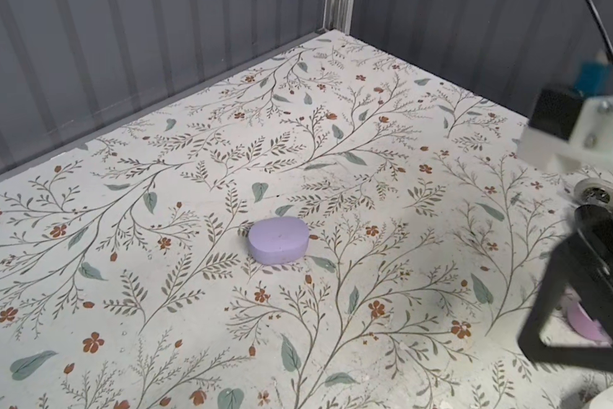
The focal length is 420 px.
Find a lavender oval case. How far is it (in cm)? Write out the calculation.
Location: (277, 236)
Edges: (249, 242), (309, 239)
Span in pixels = sqrt((309 - 249)^2 + (242 - 239)^2) = 60 px
Real span ≈ 5.7 cm
Depth = focal length * real span / span in pixels = 420 * 5.7 / 60 = 39.9 cm
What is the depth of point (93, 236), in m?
0.418
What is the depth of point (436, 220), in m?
0.464
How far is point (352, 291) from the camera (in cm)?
39.5
